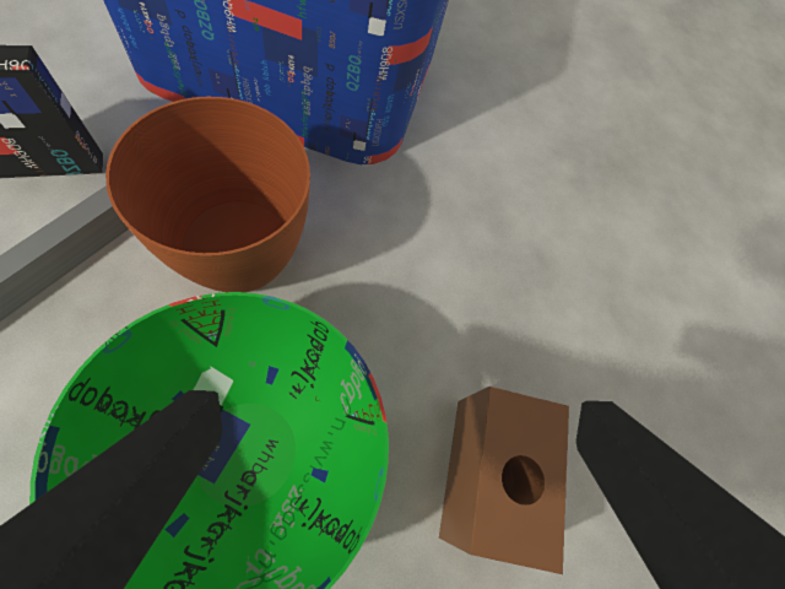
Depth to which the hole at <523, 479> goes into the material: 3.2 cm
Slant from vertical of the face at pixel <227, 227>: 90°
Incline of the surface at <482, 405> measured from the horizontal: 88°
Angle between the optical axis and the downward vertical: 24°
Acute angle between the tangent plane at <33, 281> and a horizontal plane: 90°
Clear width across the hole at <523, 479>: 2.0 cm
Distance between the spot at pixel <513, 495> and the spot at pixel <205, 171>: 23.4 cm
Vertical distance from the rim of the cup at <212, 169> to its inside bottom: 6.8 cm
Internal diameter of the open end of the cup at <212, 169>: 8.1 cm
